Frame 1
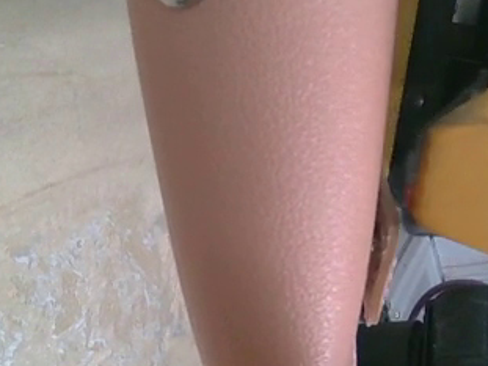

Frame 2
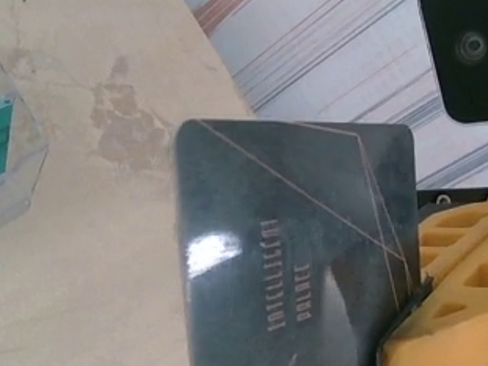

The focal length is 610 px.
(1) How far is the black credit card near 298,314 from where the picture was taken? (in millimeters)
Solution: 82 mm
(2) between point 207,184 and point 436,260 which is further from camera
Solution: point 436,260
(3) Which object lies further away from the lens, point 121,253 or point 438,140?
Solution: point 438,140
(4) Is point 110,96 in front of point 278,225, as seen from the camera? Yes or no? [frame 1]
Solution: no
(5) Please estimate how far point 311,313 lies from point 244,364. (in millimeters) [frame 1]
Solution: 10 mm
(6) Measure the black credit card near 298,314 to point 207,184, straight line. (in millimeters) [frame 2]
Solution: 24 mm
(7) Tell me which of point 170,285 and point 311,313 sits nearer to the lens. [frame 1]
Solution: point 311,313
